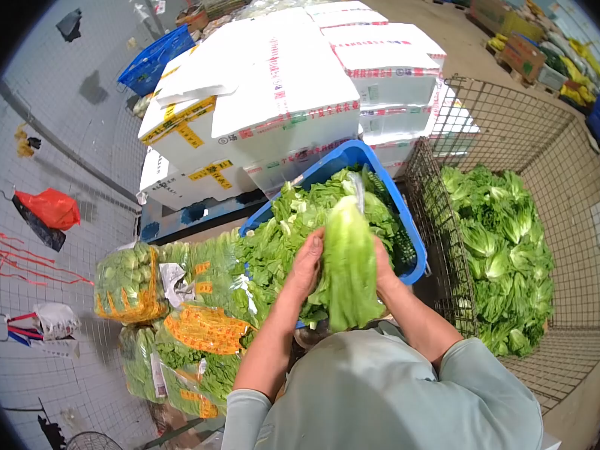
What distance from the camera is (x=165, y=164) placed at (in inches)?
49.48

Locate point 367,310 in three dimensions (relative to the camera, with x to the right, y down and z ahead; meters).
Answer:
(0.096, 0.122, 0.301)

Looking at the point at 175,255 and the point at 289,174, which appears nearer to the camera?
the point at 289,174

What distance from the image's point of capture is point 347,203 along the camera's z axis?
37.8 cm

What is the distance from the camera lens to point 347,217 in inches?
14.58

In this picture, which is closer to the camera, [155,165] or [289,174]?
[289,174]

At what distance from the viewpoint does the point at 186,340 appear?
815mm

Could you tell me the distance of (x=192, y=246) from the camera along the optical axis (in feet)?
3.964

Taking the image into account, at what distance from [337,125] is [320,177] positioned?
0.639 feet

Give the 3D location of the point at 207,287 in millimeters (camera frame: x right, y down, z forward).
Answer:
(-468, 303, 1058)

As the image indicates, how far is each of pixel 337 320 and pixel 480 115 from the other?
1065 mm

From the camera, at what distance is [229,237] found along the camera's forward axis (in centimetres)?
113.3

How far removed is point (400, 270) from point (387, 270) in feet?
1.227

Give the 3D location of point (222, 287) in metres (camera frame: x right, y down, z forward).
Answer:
(-0.378, 0.295, 1.039)

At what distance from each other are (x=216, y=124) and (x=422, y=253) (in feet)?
2.369

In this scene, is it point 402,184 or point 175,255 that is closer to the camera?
point 175,255

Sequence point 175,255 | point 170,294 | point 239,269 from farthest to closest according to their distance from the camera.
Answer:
point 175,255 → point 170,294 → point 239,269

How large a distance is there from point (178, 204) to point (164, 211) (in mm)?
285

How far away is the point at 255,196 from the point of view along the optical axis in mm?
1504

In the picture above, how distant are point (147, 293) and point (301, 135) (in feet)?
3.322

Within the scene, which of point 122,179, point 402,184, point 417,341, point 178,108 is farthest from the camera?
point 122,179

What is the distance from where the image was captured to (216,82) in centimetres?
72.9

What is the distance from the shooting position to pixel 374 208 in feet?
2.147
